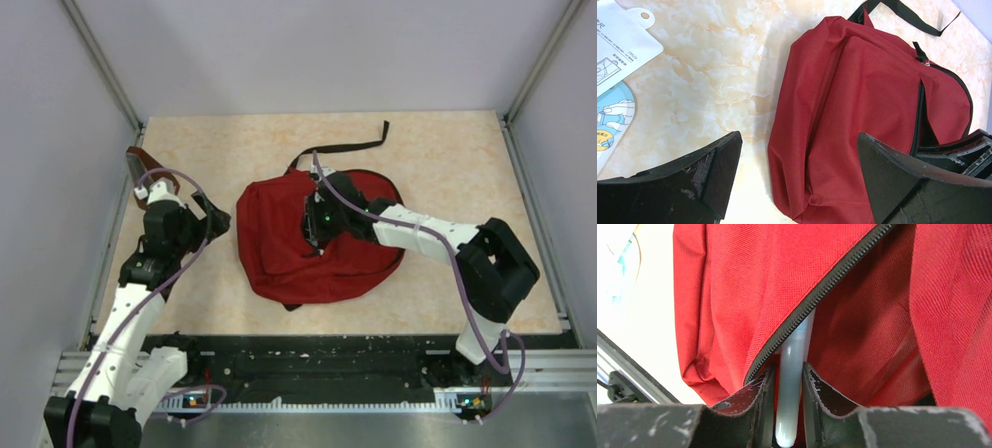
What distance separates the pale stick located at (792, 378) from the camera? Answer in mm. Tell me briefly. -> 131 millimetres.
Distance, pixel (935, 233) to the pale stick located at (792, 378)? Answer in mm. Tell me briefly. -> Close to 104 millimetres.
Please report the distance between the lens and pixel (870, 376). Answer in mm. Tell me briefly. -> Looks like 143 millimetres.
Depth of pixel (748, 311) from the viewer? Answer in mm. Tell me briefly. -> Around 167 millimetres.
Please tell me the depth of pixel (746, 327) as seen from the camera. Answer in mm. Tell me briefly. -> 171 millimetres from the camera.
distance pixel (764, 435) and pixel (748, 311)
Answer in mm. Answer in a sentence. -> They're about 102 millimetres apart.
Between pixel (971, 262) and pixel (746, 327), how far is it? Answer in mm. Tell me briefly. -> Straight line: 147 millimetres.
